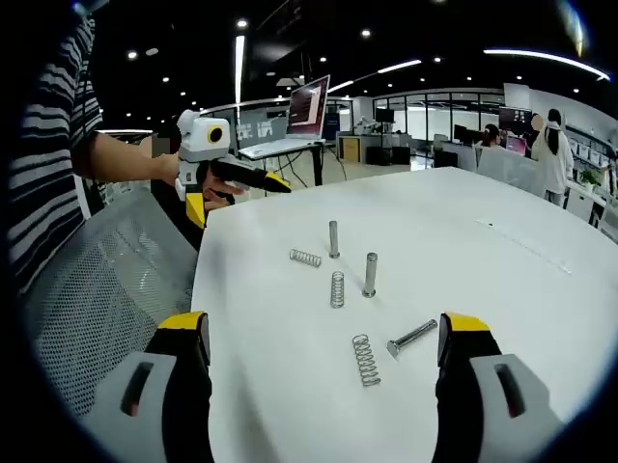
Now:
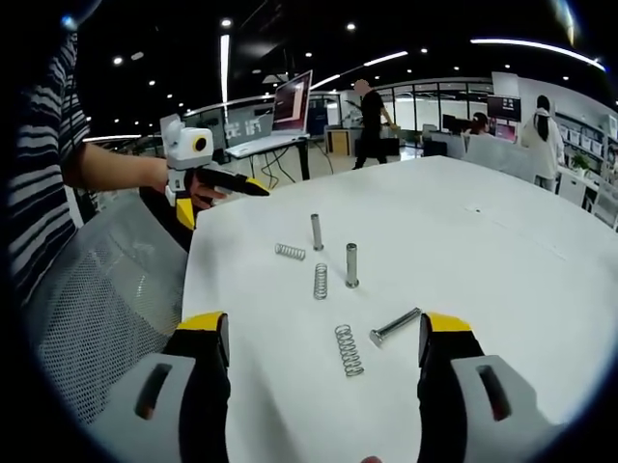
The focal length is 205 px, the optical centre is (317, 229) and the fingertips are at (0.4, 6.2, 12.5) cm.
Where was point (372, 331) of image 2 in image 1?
[389, 341]
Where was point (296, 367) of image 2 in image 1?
[312, 375]
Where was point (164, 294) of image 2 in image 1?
[172, 294]
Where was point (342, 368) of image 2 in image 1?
[358, 378]
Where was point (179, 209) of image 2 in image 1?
[188, 205]
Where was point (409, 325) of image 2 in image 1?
[426, 335]
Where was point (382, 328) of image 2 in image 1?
[400, 339]
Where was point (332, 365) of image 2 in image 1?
[348, 375]
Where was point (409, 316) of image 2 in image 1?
[426, 327]
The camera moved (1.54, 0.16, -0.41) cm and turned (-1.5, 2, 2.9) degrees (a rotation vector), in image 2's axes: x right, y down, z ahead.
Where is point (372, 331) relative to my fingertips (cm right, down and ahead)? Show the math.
Same point in image 1: (389, 341)
Lens distortion: too large to triangulate
Depth ≈ 17.4 cm
Right of the camera ≈ 5.3 cm
Down from the camera ≈ 9.8 cm
From the fingertips = (right, down, depth) - fingertips = (5.3, 9.8, 17.4) - (0.4, 6.2, 12.5) = (4.9, 3.6, 4.9) cm
Between the fingers? no
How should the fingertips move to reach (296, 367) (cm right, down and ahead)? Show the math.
Same point in image 1: (312, 375)
Lens distortion: too large to triangulate
Depth ≈ 15.5 cm
Right of the camera ≈ -1.9 cm
Down from the camera ≈ 12.6 cm
From the fingertips = (right, down, depth) - fingertips = (-1.9, 12.6, 15.5) - (0.4, 6.2, 12.5) = (-2.3, 6.4, 3.0) cm
Between the fingers? no
